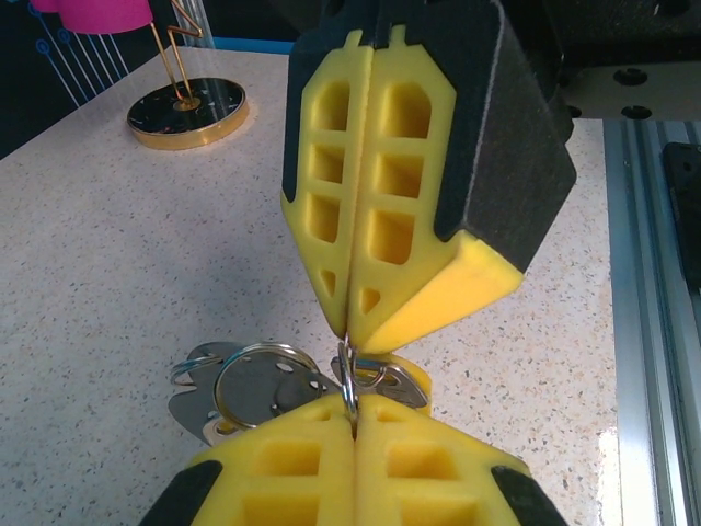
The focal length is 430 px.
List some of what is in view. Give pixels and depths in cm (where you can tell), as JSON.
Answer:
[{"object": "keys", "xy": [273, 398], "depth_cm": 11.6}, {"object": "keyring", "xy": [349, 380]}]

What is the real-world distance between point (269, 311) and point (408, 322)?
0.272m

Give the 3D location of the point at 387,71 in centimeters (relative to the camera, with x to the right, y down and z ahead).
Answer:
(0.7, -3.6, 8.1)

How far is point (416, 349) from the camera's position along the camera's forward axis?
0.315 meters

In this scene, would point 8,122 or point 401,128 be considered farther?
point 8,122

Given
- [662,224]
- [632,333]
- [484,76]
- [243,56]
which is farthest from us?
[243,56]

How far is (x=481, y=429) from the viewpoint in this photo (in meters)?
0.273

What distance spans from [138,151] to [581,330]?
52.1cm

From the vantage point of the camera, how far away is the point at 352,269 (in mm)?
92

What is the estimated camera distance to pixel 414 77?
77 millimetres

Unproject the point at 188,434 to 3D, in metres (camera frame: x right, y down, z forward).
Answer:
(-0.109, 0.116, 0.285)

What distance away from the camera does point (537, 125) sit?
0.081 m

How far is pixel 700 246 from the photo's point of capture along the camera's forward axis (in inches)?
13.94

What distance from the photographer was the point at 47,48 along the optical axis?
1.858 feet

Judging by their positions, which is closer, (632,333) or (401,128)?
(401,128)

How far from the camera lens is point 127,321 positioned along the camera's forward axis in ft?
1.154

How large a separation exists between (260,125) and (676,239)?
468 mm

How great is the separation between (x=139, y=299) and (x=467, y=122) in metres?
0.363
